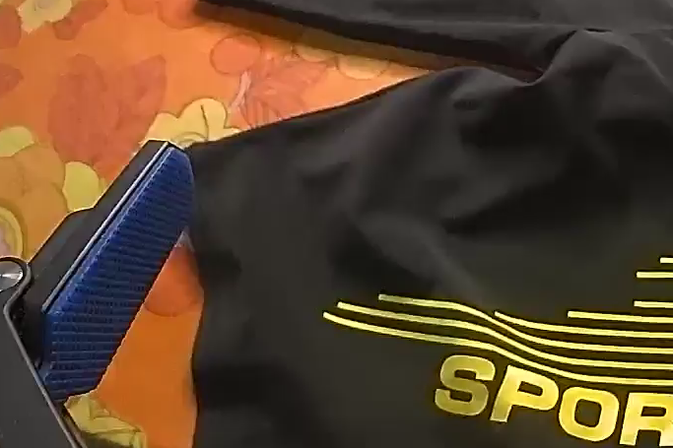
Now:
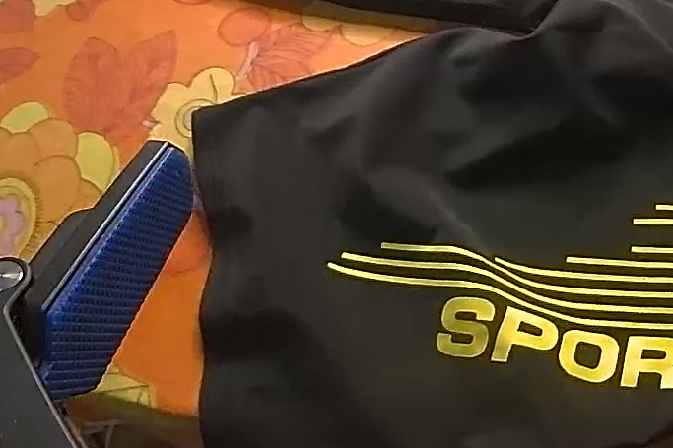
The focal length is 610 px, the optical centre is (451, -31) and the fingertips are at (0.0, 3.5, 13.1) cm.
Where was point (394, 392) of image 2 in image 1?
[389, 445]
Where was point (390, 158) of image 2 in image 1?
[386, 203]
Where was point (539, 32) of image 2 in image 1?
[546, 77]
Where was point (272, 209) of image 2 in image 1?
[263, 253]
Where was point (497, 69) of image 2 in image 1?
[500, 113]
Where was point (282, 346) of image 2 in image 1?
[274, 396]
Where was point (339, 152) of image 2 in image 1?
[334, 195]
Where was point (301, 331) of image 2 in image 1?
[293, 382]
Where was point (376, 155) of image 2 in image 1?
[372, 200]
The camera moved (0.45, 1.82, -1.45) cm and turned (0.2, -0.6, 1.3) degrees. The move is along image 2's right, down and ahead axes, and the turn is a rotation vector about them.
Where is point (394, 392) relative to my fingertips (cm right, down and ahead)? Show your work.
Same point in image 1: (389, 445)
Lens distortion: too large to triangulate
Estimated depth ≈ 18.3 cm
Right of the camera ≈ -2.1 cm
Down from the camera ≈ 15.5 cm
Offset = (right, down, depth) - fingertips = (-2.1, 15.5, 18.3) - (0.0, 3.5, 13.1) = (-2.1, 12.0, 5.2) cm
Between the fingers? no
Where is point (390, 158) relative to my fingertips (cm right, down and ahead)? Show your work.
Same point in image 1: (386, 203)
Lens distortion: too large to triangulate
Estimated depth ≈ 26.4 cm
Right of the camera ≈ -2.7 cm
Down from the camera ≈ 8.5 cm
Offset = (right, down, depth) - fingertips = (-2.7, 8.5, 26.4) - (0.0, 3.5, 13.1) = (-2.7, 5.0, 13.3) cm
Between the fingers? no
